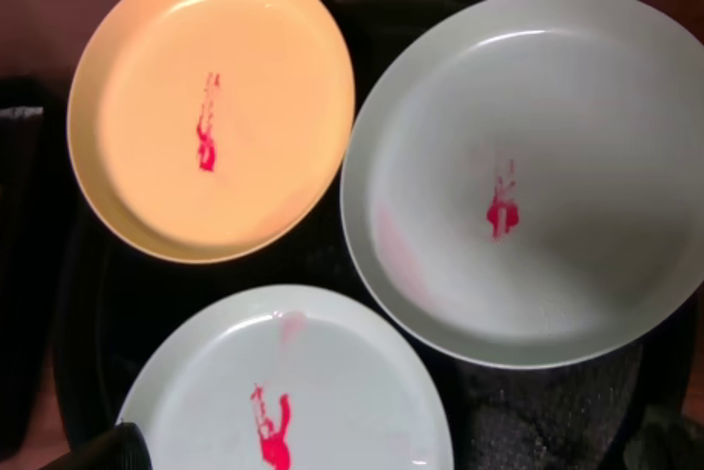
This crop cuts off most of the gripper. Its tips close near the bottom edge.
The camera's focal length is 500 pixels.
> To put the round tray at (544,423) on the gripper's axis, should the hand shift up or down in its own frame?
down
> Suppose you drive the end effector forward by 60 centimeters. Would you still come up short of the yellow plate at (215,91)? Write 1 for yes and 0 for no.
0
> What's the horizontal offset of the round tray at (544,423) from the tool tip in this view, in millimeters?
right by 80 millimeters
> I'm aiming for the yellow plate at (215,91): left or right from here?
left
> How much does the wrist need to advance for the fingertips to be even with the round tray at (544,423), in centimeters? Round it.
roughly 12 centimeters
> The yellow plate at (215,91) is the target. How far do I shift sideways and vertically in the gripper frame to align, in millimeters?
left by 105 millimeters, up by 46 millimeters
